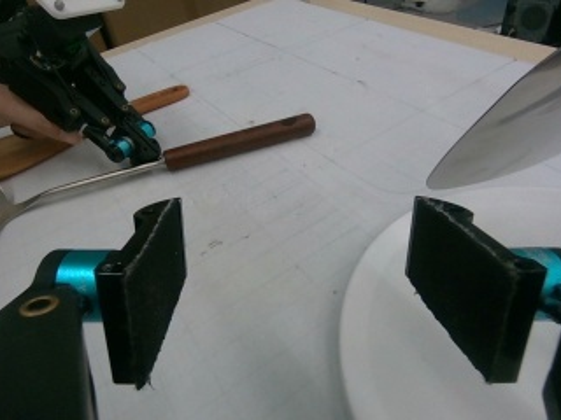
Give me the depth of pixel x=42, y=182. 319 millimetres from the camera.
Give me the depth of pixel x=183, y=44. 520 millimetres from the camera.
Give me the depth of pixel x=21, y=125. 286 millimetres from the camera.
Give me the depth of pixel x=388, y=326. 179 millimetres from the camera.
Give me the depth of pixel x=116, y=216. 277 millimetres from the camera.
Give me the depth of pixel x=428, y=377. 161 millimetres from the camera.
